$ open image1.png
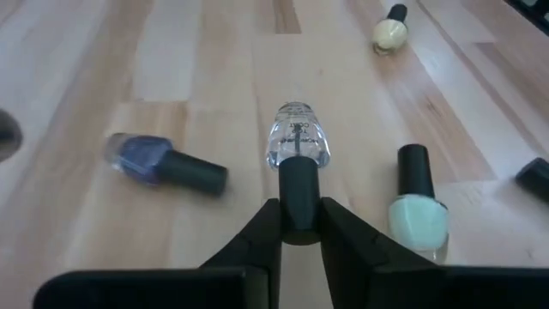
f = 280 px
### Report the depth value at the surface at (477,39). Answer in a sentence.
In this image, the depth of the surface at (477,39) is roughly 25.0 cm.

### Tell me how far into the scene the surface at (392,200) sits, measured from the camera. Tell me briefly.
The surface at (392,200) is at a depth of 14.4 cm.

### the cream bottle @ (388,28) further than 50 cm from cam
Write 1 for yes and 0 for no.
0

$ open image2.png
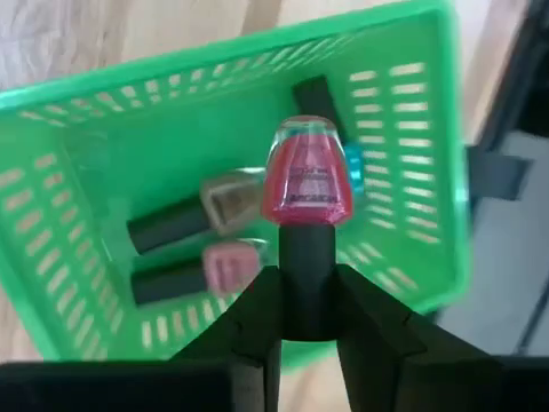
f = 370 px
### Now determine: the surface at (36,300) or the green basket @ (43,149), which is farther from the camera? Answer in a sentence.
For the surface at (36,300) versus the green basket @ (43,149), the deeper object is the green basket @ (43,149).

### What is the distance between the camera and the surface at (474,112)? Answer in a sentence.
In this image, the depth of the surface at (474,112) is roughly 20.4 cm.

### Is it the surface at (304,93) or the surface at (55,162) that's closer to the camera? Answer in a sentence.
Measured from the camera, the closer of the surface at (304,93) and the surface at (55,162) is the surface at (55,162).

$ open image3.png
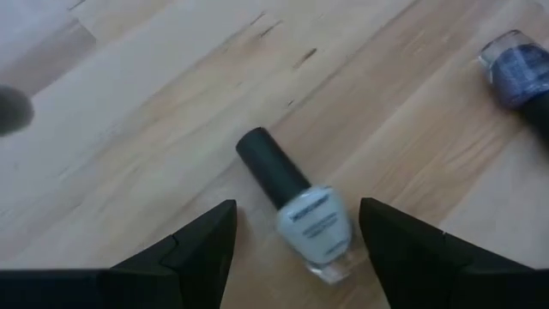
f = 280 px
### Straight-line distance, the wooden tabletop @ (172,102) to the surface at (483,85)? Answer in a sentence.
Measured in 3D, the distance from the wooden tabletop @ (172,102) to the surface at (483,85) is 14.9 cm.

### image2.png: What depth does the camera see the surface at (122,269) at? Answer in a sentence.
Relative to the camera, the surface at (122,269) sits at a depth of 16.7 cm.

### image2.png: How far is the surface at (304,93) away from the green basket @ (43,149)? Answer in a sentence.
The surface at (304,93) and the green basket @ (43,149) are 10.7 cm apart.

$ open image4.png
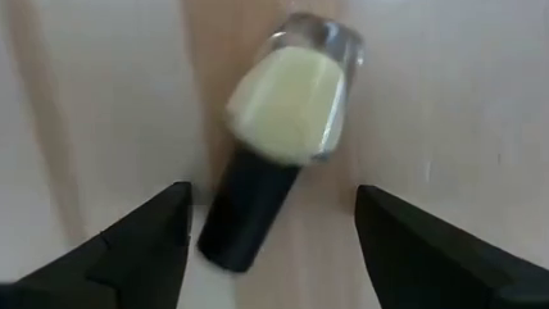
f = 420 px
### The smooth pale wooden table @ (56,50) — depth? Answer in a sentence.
The depth of the smooth pale wooden table @ (56,50) is 9.7 cm.

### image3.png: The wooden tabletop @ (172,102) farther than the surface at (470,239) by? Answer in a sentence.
Taking the surface at (470,239) as the reference, the wooden tabletop @ (172,102) is farther away by 2.7 cm.

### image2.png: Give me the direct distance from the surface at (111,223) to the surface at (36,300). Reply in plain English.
Straight-line distance, the surface at (111,223) to the surface at (36,300): 5.6 cm.

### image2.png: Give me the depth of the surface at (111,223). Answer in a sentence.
The estimated depth of the surface at (111,223) from the camera is 16.2 cm.

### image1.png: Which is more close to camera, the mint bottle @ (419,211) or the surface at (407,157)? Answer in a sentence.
Measured from the camera, the closer of the mint bottle @ (419,211) and the surface at (407,157) is the mint bottle @ (419,211).

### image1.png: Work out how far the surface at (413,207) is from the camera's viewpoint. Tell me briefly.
The surface at (413,207) is at a depth of 12.7 cm.

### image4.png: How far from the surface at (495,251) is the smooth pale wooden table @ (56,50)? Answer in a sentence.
The 3D distance between the smooth pale wooden table @ (56,50) and the surface at (495,251) comes to 10.2 cm.

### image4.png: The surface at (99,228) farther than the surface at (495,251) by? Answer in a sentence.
The depth offset of the surface at (99,228) relative to the surface at (495,251) is 4.1 cm.

